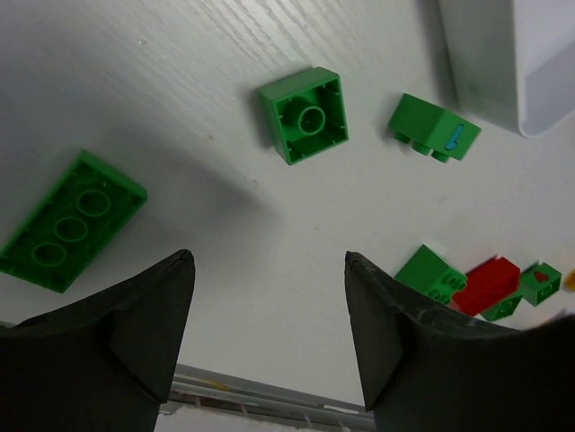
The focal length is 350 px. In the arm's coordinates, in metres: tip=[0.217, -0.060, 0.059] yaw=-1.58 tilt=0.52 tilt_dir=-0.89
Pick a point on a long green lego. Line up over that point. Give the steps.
Long green lego: at (67, 220)
Going straight down, the gripper lands at: (233, 204)
Offset right in the picture ≈ -0.075 m
Offset up in the picture ≈ 0.014 m (measured parallel to the ground, though from here the point appears below the landing spot)
Picture right, in the arm's axes = (cos(yaw), sin(yaw)) = (cos(-1.58), sin(-1.58)) = (-0.009, -1.000)
Picture up, in the arm's axes = (-sin(yaw), cos(yaw)) = (1.000, -0.009)
Move = offset right · picture right + offset up · picture up = -0.075 · (-0.009, -1.000) + 0.014 · (1.000, -0.009) = (0.015, 0.075) m
Goal = tip + move = (0.217, -0.060) + (0.015, 0.075) = (0.232, 0.015) m
Distance to move = √(0.015² + 0.075²) = 0.076 m
Lined up already (within 0.02 m)? 0.076 ≥ 0.02, so no
